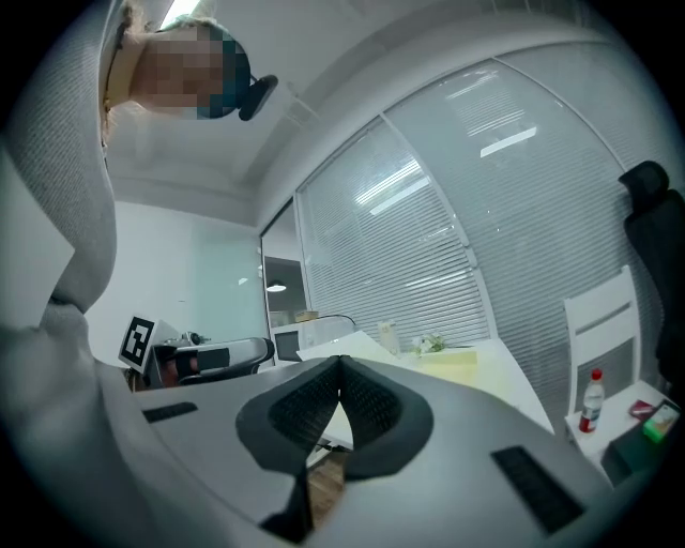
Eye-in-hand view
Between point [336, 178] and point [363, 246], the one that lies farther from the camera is point [336, 178].
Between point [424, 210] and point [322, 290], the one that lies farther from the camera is point [322, 290].
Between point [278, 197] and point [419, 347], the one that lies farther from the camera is point [278, 197].
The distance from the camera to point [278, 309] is 1.87 metres.
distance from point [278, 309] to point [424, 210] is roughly 1.82 metres
